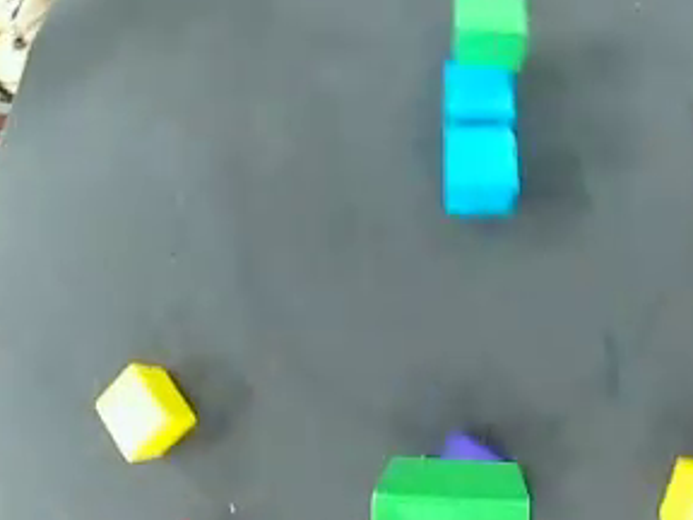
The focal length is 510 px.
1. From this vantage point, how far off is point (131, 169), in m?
0.280 m
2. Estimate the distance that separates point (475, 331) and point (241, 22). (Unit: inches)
9.4 in
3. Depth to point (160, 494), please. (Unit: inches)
8.8 in
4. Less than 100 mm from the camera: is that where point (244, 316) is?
No
